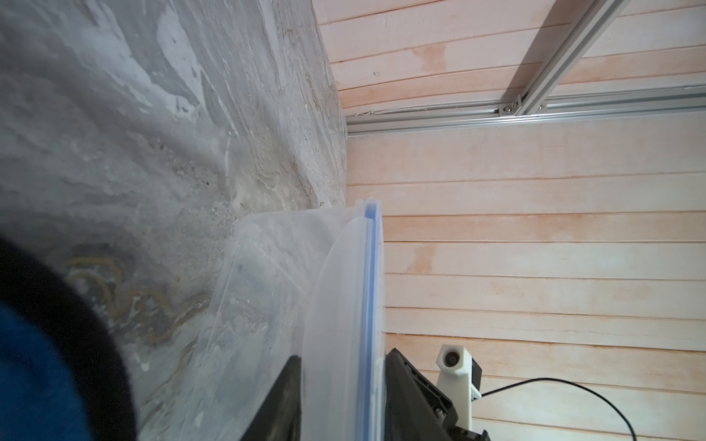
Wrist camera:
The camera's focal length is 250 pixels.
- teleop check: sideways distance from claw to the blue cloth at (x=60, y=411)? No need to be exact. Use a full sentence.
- The lateral shift required before the jaws line up with the blue cloth at (x=60, y=411) is 0.08 meters to the left.
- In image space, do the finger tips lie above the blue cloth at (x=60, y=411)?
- Yes.
